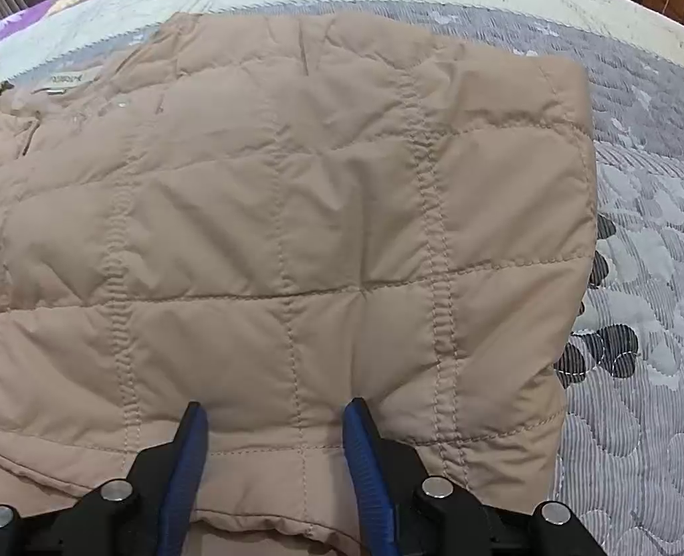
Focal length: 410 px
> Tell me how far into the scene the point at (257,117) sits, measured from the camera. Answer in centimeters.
15.4 centimetres from the camera.
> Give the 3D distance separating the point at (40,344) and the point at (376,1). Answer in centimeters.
That's roughly 33.1 centimetres.
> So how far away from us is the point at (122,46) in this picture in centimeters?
The camera is 27.3 centimetres from the point at (122,46).
